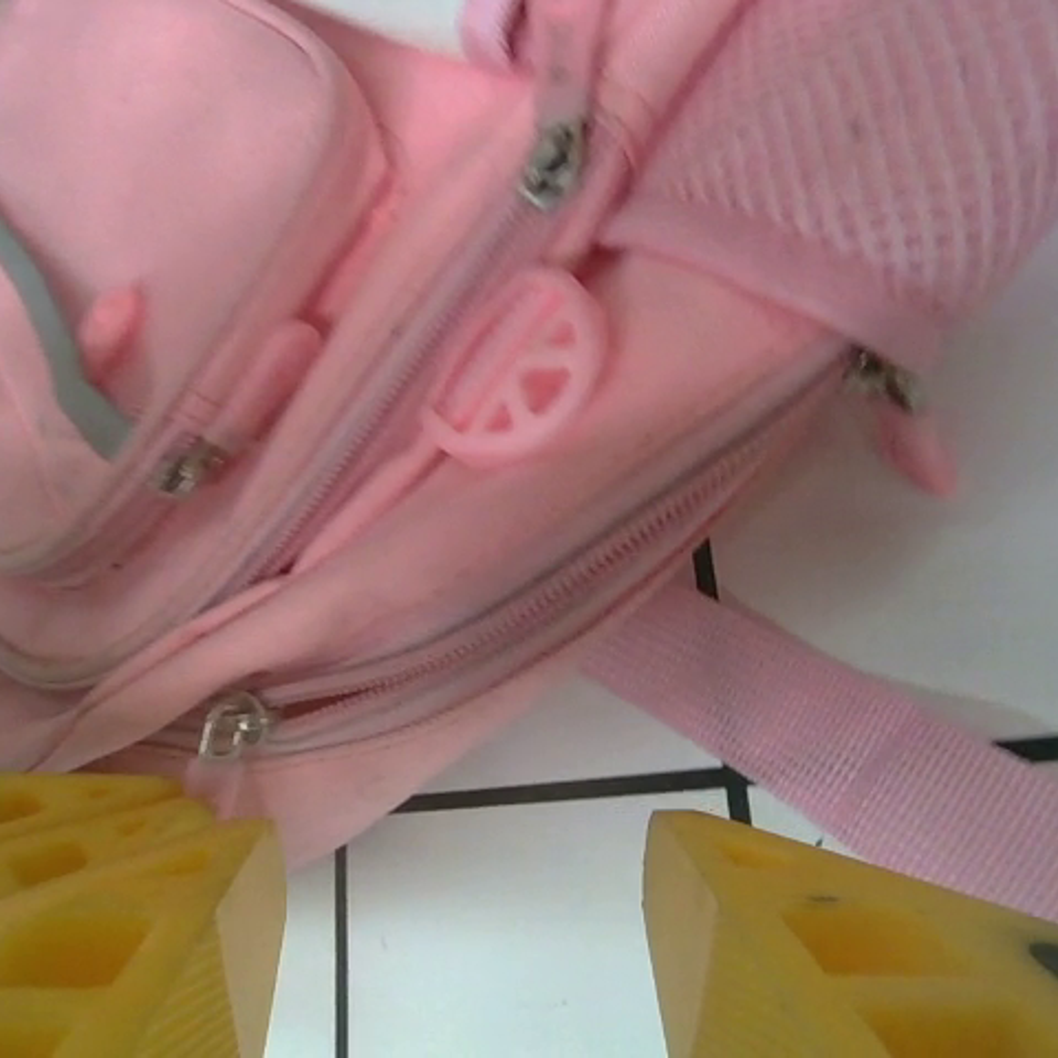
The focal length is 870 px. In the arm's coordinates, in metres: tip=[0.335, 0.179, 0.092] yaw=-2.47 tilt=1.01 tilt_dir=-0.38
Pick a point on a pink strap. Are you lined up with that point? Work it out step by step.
Pink strap: pixel (922, 799)
Going straight down, the gripper lands at: (748, 857)
Gap right in the image ~ 0.030 m
Gap up in the image ~ 0.008 m
Image right, in the arm's axes = (cos(yaw), sin(yaw)) = (cos(-2.47), sin(-2.47)) = (-0.783, -0.622)
Image up, in the arm's axes = (-sin(yaw), cos(yaw)) = (0.622, -0.783)
Move = gap right * image right + gap up * image up = 0.030 * (-0.783, -0.622) + 0.008 * (0.622, -0.783) = (-0.019, -0.025) m
Target = tip + move = (0.335, 0.179) + (-0.019, -0.025) = (0.316, 0.154) m
Distance to move = sqrt((-0.019)**2 + (-0.025)**2) = 0.031 m
Lined up (within 0.02 m)? 0.031 >= 0.02, so no
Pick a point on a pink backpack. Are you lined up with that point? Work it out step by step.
Pink backpack: pixel (329, 375)
Going straight down, the gripper lands at: (748, 857)
Gap right in the image ~ -0.045 m
Gap up in the image ~ 0.087 m
Image right, in the arm's axes = (cos(yaw), sin(yaw)) = (cos(-2.47), sin(-2.47)) = (-0.783, -0.622)
Image up, in the arm's axes = (-sin(yaw), cos(yaw)) = (0.622, -0.783)
Move = gap right * image right + gap up * image up = -0.045 * (-0.783, -0.622) + 0.087 * (0.622, -0.783) = (0.089, -0.040) m
Target = tip + move = (0.335, 0.179) + (0.089, -0.040) = (0.424, 0.139) m
Distance to move = sqrt(0.089**2 + (-0.040)**2) = 0.098 m
Lined up (within 0.02 m)? 0.098 >= 0.02, so no
